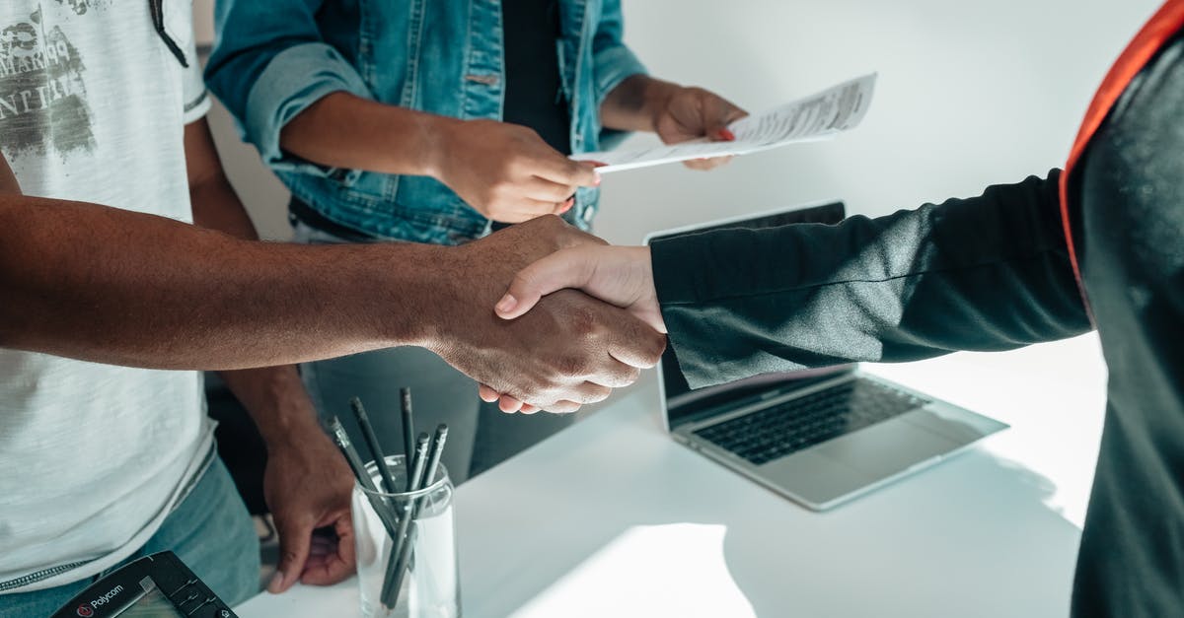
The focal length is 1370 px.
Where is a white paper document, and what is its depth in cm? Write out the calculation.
Pixel: (762, 128)
Edges: (574, 159), (870, 100)
Size in the image = sqrt((870 - 574)**2 + (159 - 100)**2) = 302 px
Actual size ~ 28.3 cm
Distance from the camera = focal length * actual size / size in the image = 1370 * 28.3 / 302 = 128.4 cm
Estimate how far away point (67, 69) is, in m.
1.055
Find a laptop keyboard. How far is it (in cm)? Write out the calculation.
Pixel: (809, 419)
Edges: (695, 434), (927, 400)
Size in the image = sqrt((927 - 695)**2 + (434 - 400)**2) = 234 px
Actual size ~ 23.4 cm
Distance from the camera = focal length * actual size / size in the image = 1370 * 23.4 / 234 = 137.0 cm
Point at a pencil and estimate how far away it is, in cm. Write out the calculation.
Pixel: (414, 529)
Edges: (391, 605), (443, 425)
Size in the image = sqrt((443 - 391)**2 + (605 - 425)**2) = 187 px
Actual size ~ 13.9 cm
Distance from the camera = focal length * actual size / size in the image = 1370 * 13.9 / 187 = 101.8 cm
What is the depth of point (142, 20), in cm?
112.5
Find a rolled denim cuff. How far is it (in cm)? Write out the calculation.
Pixel: (296, 98)
Edges: (270, 166), (322, 42)
Size in the image = sqrt((322 - 270)**2 + (166 - 42)**2) = 134 px
Actual size ~ 12.7 cm
Distance from the camera = focal length * actual size / size in the image = 1370 * 12.7 / 134 = 129.8 cm
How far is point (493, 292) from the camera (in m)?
1.090
